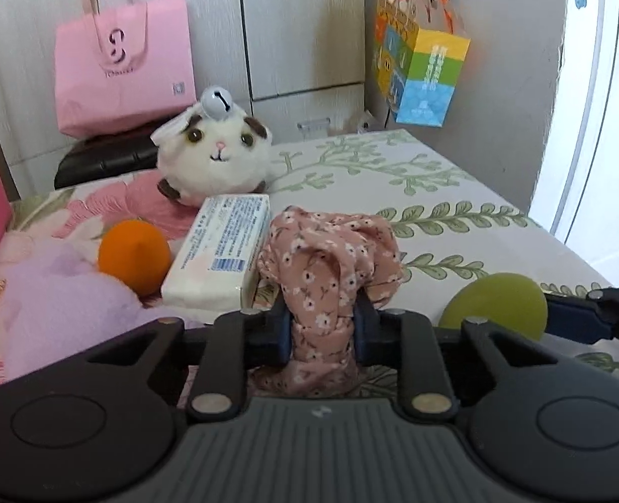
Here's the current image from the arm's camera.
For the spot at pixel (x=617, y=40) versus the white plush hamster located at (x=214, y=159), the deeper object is the spot at pixel (x=617, y=40).
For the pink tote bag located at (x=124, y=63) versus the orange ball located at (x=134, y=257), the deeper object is the pink tote bag.
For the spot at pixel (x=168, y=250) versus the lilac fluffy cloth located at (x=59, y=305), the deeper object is the spot at pixel (x=168, y=250).
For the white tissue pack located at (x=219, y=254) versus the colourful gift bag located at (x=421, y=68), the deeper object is the colourful gift bag.
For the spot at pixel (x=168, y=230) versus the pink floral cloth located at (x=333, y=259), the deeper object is the spot at pixel (x=168, y=230).
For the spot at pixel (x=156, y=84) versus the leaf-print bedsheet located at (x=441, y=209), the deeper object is the spot at pixel (x=156, y=84).
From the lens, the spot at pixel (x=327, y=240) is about 129 mm away.
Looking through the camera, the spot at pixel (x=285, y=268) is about 126 mm away.
